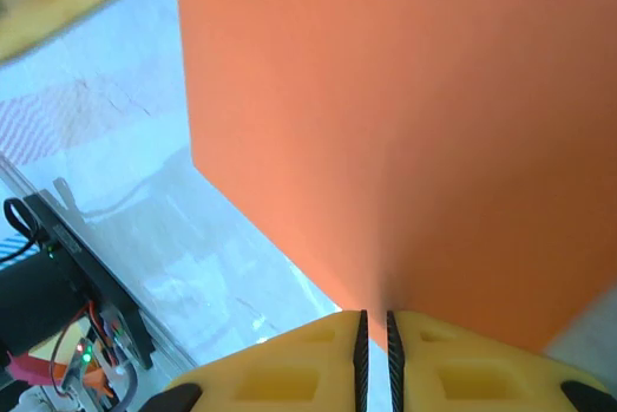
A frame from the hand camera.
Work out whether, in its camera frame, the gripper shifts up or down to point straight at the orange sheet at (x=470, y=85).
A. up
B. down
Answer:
A
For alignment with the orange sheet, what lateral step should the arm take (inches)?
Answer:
0.4 inches right
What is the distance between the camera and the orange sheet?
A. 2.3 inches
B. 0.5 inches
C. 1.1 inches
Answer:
A
